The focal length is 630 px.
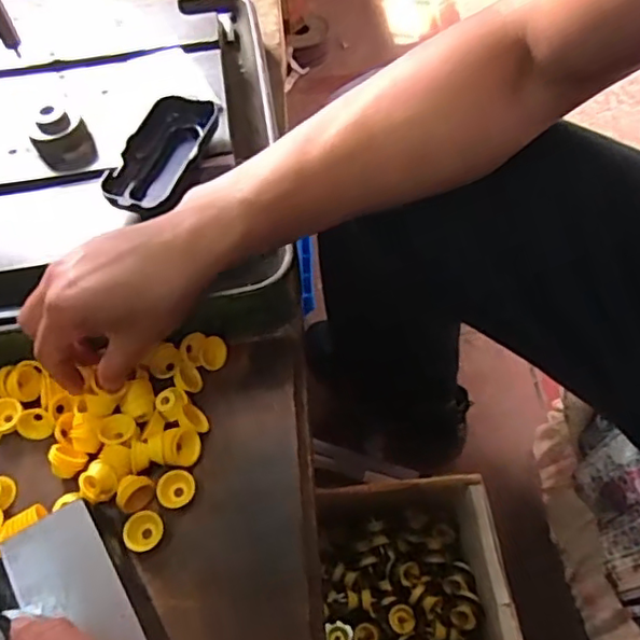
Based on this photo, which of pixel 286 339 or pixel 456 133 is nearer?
pixel 456 133

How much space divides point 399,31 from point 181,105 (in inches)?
38.02

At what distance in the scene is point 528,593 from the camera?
857mm

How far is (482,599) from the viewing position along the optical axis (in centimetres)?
59.6

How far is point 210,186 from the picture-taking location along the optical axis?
14.75 inches

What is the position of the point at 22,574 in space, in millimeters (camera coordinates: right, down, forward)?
(-164, 140, 349)

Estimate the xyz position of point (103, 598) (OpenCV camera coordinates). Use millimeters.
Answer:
(-117, 151, 344)

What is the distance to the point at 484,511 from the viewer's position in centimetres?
60.4

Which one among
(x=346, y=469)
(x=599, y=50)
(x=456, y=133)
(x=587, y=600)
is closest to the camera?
(x=599, y=50)

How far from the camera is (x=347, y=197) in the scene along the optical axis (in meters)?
0.382

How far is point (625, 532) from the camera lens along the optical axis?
0.538m

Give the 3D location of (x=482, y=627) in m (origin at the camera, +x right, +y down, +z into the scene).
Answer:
(0.152, 0.289, 0.596)

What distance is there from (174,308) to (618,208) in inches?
13.02

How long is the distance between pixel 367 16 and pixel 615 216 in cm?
114.5

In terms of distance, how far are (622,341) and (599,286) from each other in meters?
0.044

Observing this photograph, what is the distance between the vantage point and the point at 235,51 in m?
0.616

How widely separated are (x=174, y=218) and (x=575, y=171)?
0.300m

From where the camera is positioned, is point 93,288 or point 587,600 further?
point 587,600

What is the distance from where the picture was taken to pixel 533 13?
1.132 feet

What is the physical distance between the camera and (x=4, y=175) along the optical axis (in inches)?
19.22

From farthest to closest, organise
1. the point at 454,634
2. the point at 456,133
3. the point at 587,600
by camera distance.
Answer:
the point at 587,600, the point at 454,634, the point at 456,133

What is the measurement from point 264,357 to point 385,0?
117.1 centimetres

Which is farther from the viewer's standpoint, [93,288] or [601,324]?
[601,324]
